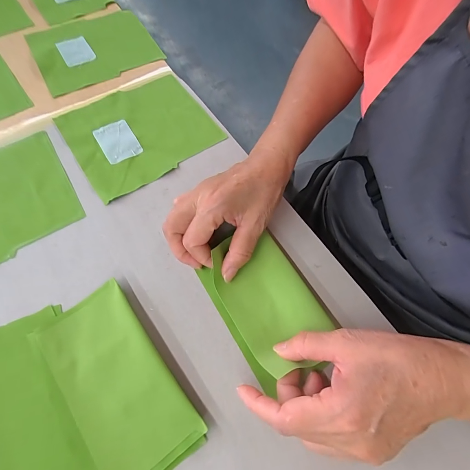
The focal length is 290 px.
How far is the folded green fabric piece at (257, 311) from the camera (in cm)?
26.4
